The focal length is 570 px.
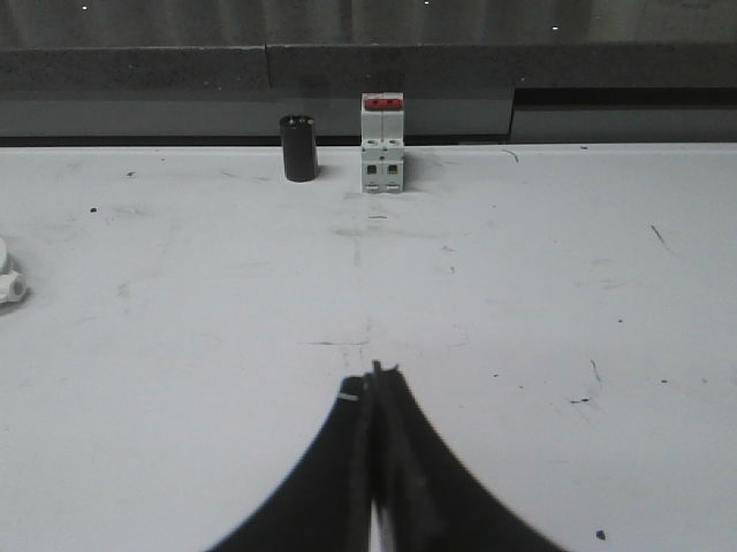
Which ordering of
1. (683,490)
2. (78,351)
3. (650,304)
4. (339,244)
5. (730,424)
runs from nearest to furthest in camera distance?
(683,490) < (730,424) < (78,351) < (650,304) < (339,244)

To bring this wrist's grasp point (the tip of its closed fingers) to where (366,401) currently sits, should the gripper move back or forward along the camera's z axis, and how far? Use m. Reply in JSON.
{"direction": "back", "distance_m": 0.018}

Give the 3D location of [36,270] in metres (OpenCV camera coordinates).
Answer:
(-0.229, 0.006, 0.400)

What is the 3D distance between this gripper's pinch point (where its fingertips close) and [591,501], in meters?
0.18

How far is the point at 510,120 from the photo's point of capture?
0.55m

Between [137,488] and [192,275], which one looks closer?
[137,488]

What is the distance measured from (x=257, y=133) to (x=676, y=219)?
0.38 m

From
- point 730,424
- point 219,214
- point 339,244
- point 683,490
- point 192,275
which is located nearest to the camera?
point 683,490

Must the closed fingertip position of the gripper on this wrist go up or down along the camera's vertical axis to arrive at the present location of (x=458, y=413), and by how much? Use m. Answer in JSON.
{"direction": "down", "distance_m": 0.046}

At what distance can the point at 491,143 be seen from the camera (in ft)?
1.84

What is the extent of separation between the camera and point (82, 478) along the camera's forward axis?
0.873 feet

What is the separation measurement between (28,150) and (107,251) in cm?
22.0

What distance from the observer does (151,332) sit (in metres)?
0.35

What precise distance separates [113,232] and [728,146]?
1.805 ft

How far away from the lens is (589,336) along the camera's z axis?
0.34 metres

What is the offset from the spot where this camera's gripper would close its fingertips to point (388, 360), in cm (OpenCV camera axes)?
(1.1, 2.4, 20.8)

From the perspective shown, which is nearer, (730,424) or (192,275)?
(730,424)

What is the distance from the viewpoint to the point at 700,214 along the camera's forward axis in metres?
0.45

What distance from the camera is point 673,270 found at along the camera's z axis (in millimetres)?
387

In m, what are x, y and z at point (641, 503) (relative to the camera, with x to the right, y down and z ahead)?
(0.122, 0.106, 0.252)

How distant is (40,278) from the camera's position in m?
0.39

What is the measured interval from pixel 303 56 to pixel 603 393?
36.5cm

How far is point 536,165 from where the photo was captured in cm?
51.9

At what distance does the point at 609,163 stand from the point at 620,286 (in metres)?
0.19

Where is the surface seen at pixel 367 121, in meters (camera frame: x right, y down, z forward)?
(0.003, -0.114, 0.456)

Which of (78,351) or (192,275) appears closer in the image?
(78,351)

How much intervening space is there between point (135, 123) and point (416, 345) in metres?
0.38
